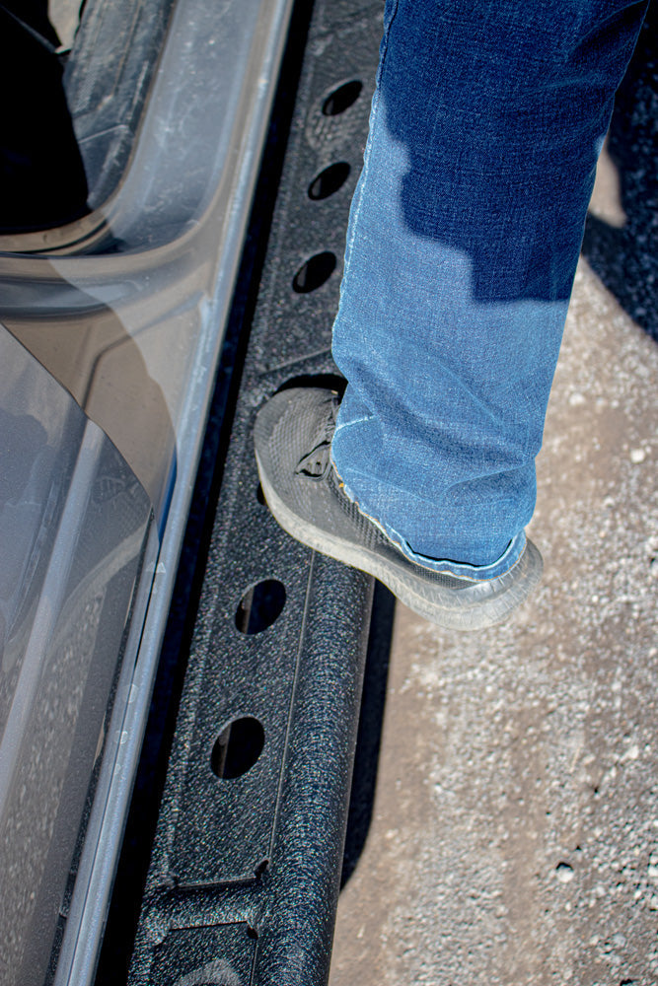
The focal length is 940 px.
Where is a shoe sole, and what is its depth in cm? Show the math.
Pixel: (413, 586)
Endpoints: (267, 505), (514, 607)
Size in pixels = √((514 − 267)² + (607 − 505)²) = 267 px
Actual size ≈ 22.4 cm
Depth = focal length × actual size ÷ size in pixels = 940 × 22.4 ÷ 267 = 78.9 cm
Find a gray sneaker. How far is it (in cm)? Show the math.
Pixel: (351, 529)
Endpoints: (255, 429), (497, 622)
Size in pixels = √((497 − 255)² + (622 − 429)²) = 310 px
Actual size ≈ 26.7 cm
Depth = focal length × actual size ÷ size in pixels = 940 × 26.7 ÷ 310 = 81.0 cm
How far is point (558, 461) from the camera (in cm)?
108.8
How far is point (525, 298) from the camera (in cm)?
62.4
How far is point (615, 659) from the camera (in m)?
0.996
